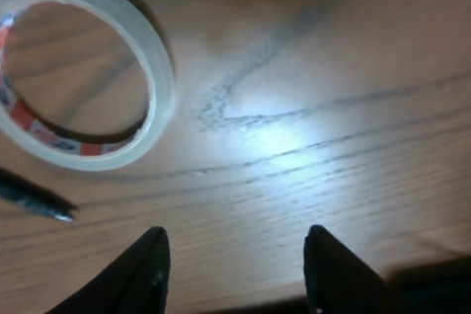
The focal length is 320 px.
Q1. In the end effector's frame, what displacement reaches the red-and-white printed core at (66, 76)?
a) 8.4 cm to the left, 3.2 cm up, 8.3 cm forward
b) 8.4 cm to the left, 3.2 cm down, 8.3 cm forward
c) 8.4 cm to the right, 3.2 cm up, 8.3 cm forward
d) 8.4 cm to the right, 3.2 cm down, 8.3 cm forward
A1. a

